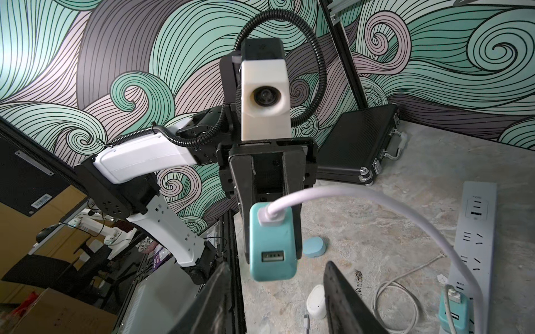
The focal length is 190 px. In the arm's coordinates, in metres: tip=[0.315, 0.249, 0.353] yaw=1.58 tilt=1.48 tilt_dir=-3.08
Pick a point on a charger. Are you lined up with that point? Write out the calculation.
Charger: at (272, 245)
Where the gripper would land if it went straight down: (276, 275)
Offset right in the image ≈ 0.002 m
Offset up in the image ≈ 0.011 m
Image right, in the arm's axes = (cos(yaw), sin(yaw)) = (cos(1.58), sin(1.58)) = (-0.009, 1.000)
Image up, in the arm's axes = (-sin(yaw), cos(yaw)) = (-1.000, -0.009)
Move = offset right × image right + offset up × image up = 0.002 × (-0.009, 1.000) + 0.011 × (-1.000, -0.009) = (-0.011, 0.002) m
New position = tip + move = (0.315, 0.249) + (-0.011, 0.002) = (0.304, 0.251) m
Length of the move = √((-0.011)² + 0.002²) = 0.011 m
Lined up (within 0.02 m)? 0.011 < 0.02, so yes
